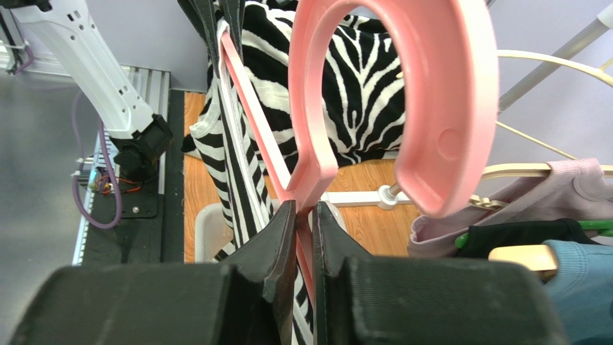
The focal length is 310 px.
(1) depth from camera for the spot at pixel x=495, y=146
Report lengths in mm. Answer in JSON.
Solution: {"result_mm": 754}
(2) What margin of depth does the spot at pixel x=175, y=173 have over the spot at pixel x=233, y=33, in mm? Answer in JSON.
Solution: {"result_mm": 420}
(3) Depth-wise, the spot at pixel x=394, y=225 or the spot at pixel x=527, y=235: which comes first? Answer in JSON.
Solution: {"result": "spot at pixel x=527, y=235"}
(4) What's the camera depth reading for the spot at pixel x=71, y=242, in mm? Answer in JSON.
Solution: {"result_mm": 501}
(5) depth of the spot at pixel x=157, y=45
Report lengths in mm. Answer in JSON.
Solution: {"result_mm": 730}
